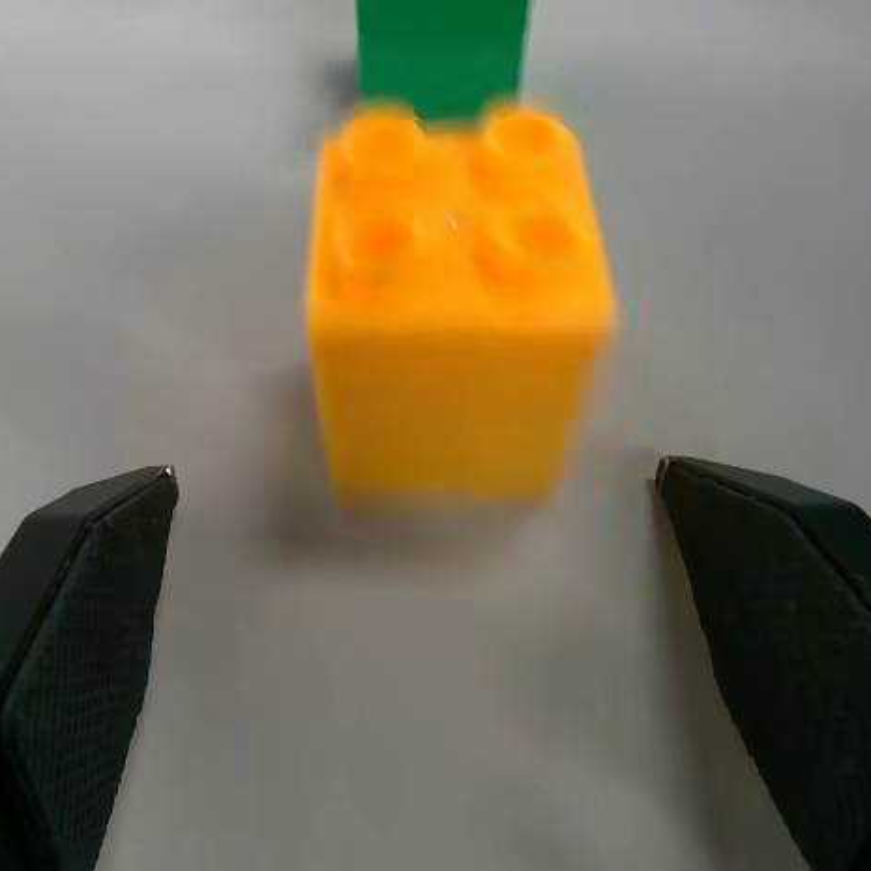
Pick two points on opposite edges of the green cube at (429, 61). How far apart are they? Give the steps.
Real size ≈ 2.9 cm
Edge pixels: (358, 61), (521, 61)
Size in the image = 521 - 358 = 163 px
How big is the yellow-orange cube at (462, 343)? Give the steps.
Real size ≈ 4.6 cm
Edge pixels: (460, 132), (465, 499)
Size in the image = √((465 - 460)² + (499 - 132)²) = 367 px
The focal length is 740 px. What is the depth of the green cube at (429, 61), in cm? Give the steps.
Distance from the camera = focal length · real size / size in the image = 740 · 2.9 / 163 = 13.2 cm
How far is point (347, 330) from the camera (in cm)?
7.6
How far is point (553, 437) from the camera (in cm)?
8.7
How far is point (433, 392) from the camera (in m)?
0.083
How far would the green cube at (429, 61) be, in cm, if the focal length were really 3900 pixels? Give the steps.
Distance from the camera = focal length · real size / size in the image = 3900 · 2.9 / 163 = 69.4 cm
